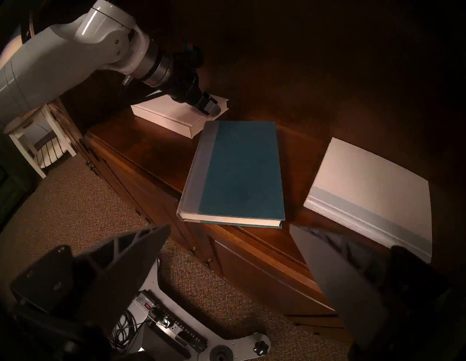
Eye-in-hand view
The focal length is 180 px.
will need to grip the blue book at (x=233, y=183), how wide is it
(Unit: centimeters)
15.8 centimetres
